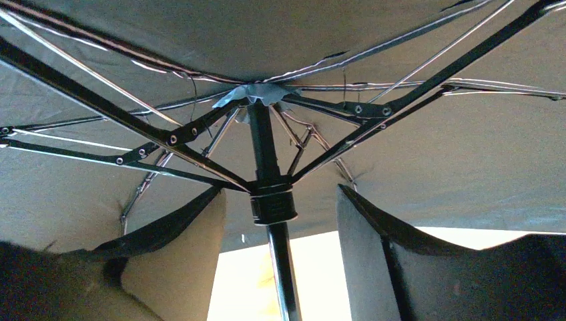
the umbrella seen at [140, 40] fingertip range: 10.8 centimeters
